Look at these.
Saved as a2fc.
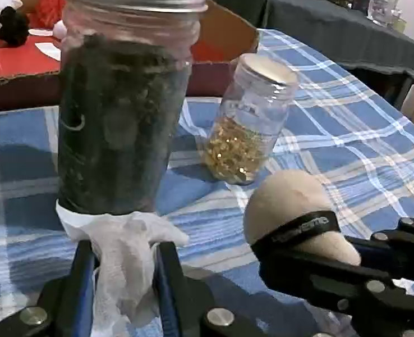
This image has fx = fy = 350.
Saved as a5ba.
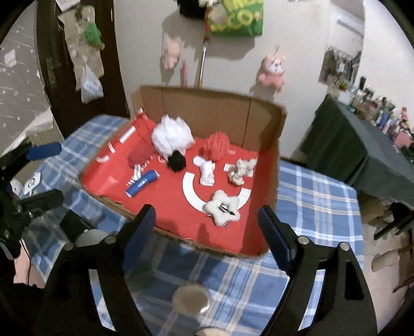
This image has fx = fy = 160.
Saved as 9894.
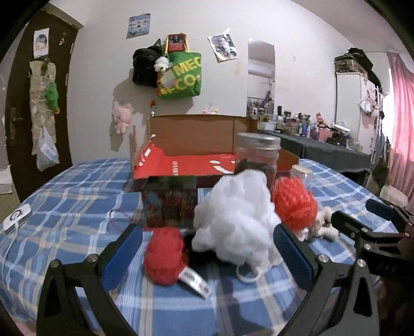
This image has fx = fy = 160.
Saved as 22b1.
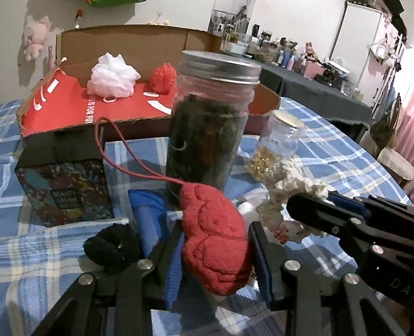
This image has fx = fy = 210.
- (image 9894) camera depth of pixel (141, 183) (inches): 11
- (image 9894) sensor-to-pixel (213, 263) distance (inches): 6
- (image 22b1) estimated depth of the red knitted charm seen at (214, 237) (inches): 4
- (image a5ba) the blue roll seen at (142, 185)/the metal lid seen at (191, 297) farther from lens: blue roll
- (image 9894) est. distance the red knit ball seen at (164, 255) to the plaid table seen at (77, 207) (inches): 9
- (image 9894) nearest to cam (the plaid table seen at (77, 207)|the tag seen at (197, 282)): tag
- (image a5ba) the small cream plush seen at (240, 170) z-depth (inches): 12
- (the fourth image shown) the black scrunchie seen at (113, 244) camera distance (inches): 4
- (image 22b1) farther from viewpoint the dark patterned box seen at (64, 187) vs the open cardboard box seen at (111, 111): open cardboard box
